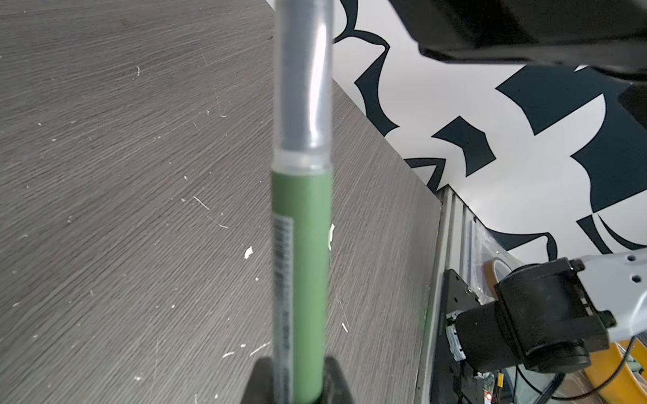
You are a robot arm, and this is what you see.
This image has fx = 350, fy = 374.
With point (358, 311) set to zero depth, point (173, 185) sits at -0.086 m.
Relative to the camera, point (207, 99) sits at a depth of 0.361 m.
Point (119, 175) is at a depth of 0.251 m.
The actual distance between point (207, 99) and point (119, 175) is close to 0.142 m.
